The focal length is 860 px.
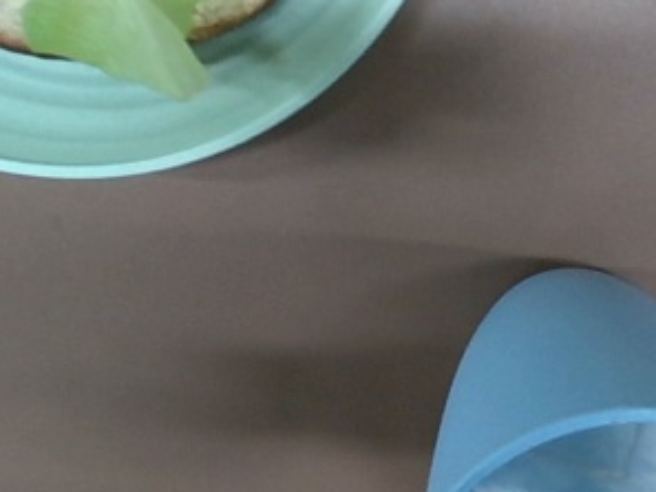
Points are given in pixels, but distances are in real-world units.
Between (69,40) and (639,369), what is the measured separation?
5.16 inches

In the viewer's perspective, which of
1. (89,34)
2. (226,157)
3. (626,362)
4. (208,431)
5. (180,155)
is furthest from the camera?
(208,431)

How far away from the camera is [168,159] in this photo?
216 millimetres

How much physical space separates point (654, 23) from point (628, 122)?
0.027 m

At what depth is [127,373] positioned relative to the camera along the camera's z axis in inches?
10.58

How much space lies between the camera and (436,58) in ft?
0.737

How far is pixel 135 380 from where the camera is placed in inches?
10.59

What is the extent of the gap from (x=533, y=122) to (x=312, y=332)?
88 millimetres

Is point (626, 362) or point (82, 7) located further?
point (82, 7)

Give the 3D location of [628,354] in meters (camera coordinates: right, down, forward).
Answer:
(0.059, 0.022, 0.163)

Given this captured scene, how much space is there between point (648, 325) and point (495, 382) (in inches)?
1.63

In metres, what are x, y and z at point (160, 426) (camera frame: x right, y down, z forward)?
(-0.050, 0.055, 0.273)

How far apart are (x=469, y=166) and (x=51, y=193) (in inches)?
4.64

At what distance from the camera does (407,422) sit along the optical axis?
0.260 metres

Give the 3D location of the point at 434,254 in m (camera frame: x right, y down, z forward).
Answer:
(0.030, 0.002, 0.242)

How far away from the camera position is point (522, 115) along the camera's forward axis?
0.739 ft

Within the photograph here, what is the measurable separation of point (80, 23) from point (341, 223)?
0.091 meters

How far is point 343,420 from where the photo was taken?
26.3 centimetres

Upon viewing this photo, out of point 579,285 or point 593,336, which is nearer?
point 593,336

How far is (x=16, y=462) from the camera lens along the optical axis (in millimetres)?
285

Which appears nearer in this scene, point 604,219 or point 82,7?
point 82,7

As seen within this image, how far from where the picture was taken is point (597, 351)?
0.544 feet

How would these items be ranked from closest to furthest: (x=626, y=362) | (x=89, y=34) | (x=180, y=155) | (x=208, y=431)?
(x=626, y=362) → (x=89, y=34) → (x=180, y=155) → (x=208, y=431)
